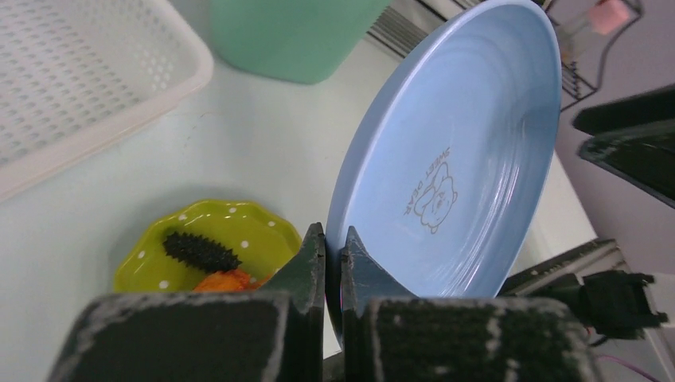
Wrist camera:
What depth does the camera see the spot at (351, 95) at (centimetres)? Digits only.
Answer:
53.5
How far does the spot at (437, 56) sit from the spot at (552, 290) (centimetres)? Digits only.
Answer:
55.4
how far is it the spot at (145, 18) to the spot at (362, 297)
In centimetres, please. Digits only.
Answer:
36.9
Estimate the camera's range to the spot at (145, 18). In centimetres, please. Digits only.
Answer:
32.7
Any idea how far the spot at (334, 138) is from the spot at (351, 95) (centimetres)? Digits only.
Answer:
9.1
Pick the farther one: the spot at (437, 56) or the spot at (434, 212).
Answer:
spot at (434, 212)
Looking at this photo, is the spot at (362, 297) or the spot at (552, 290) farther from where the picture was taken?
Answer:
spot at (552, 290)
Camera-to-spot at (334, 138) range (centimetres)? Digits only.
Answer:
48.9
